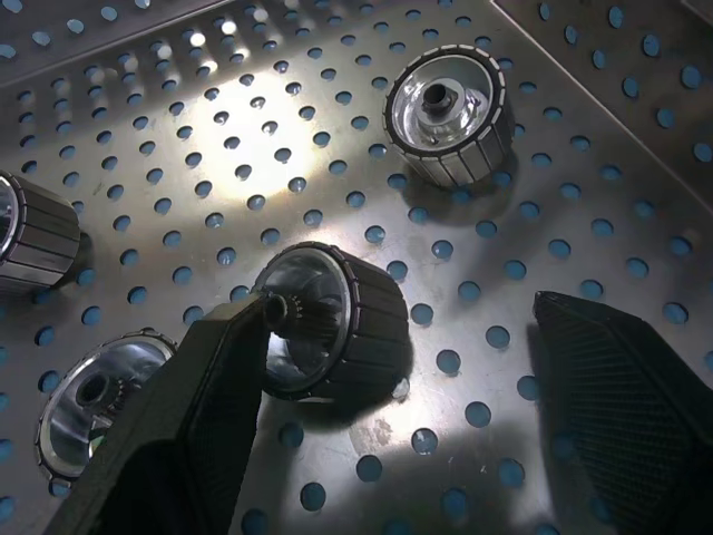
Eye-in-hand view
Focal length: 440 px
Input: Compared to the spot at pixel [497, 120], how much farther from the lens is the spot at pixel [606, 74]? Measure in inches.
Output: 1
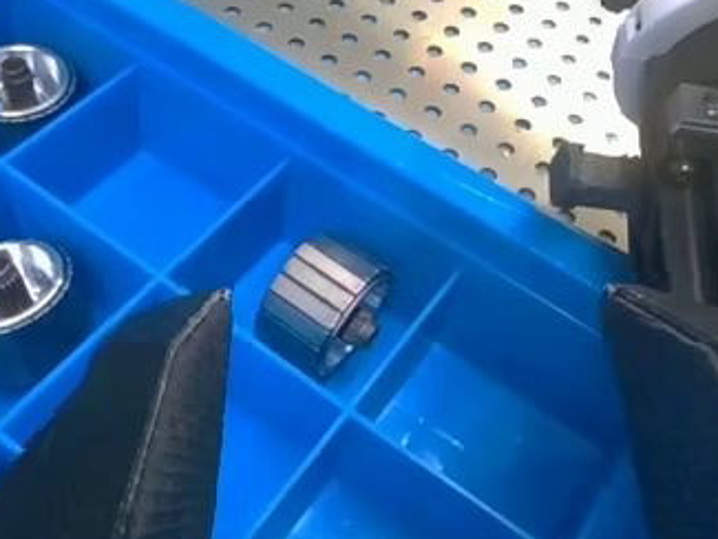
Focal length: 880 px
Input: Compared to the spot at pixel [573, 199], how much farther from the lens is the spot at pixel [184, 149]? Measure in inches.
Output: 2
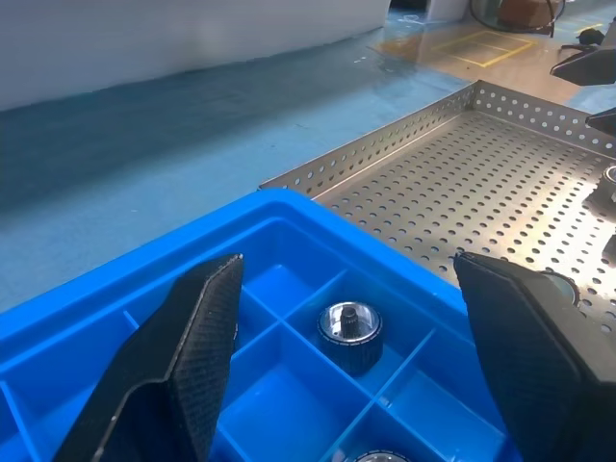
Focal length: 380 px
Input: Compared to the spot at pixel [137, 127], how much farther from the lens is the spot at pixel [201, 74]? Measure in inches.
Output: 5
